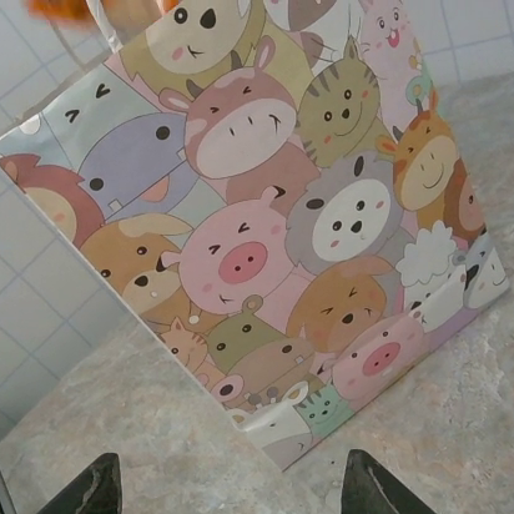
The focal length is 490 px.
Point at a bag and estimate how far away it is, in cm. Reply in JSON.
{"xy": [252, 171], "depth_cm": 22.6}
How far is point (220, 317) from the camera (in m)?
0.26
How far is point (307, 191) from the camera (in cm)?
24.0
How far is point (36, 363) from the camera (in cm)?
66.7
